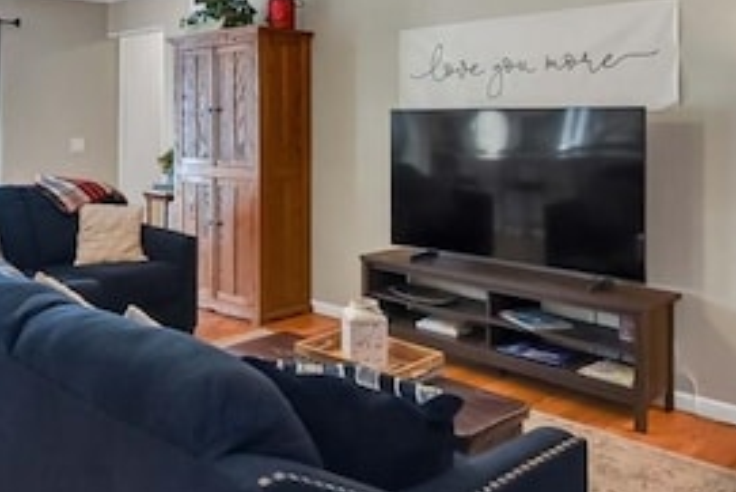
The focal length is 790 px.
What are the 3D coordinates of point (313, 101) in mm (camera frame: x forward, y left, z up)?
(5282, 370, 963)

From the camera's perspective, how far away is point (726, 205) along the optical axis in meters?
3.89

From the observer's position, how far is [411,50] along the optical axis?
474 cm

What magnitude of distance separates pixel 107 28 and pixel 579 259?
462 centimetres

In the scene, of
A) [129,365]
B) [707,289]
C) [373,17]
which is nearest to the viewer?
[129,365]

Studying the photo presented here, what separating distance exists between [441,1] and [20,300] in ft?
11.5

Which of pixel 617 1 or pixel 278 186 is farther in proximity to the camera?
pixel 278 186

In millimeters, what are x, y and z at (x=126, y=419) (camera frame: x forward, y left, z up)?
(1311, 402, -288)

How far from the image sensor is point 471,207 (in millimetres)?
4341

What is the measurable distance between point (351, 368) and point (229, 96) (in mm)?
3725

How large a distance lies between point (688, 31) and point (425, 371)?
201 cm

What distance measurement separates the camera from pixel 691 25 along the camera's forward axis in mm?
3842

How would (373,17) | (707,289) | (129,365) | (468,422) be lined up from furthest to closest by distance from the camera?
(373,17) > (707,289) > (468,422) > (129,365)

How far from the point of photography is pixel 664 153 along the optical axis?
3997 mm

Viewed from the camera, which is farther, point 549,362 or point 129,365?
point 549,362

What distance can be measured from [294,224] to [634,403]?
2.25 metres

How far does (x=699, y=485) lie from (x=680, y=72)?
1714 mm

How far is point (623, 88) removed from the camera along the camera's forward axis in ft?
13.2

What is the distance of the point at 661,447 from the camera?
371cm

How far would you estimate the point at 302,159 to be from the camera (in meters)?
5.29

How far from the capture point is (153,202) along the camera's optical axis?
604 cm

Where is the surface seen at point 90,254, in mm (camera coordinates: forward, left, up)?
(4169, 1506, -56)

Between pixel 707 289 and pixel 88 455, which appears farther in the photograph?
pixel 707 289
